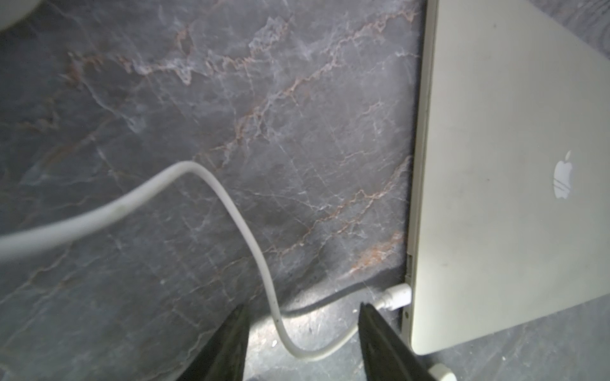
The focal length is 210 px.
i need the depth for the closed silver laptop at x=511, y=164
14.6 centimeters
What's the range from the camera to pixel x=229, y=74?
8.9 centimeters
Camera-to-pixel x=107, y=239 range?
7.7 centimeters
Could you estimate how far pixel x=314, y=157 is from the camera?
10.5 centimeters
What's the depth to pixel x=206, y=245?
8.9 centimeters
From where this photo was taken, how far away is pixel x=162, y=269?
8.4 centimeters
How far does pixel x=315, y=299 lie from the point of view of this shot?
11.1 centimeters
